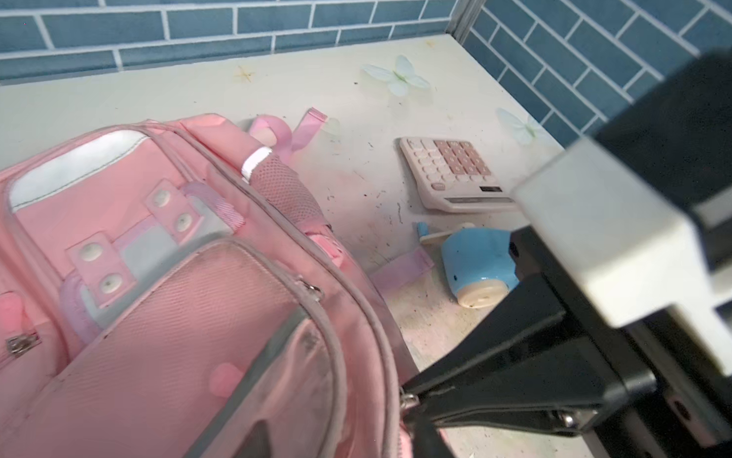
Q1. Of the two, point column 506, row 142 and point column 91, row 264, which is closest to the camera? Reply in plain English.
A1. Looking at point column 506, row 142 and point column 91, row 264, the camera sits closer to point column 91, row 264.

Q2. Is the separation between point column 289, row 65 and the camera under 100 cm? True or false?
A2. true

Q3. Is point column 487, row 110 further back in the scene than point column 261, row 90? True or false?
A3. true

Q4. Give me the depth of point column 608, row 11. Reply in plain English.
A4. From where the picture was taken, point column 608, row 11 is about 57.5 cm away.

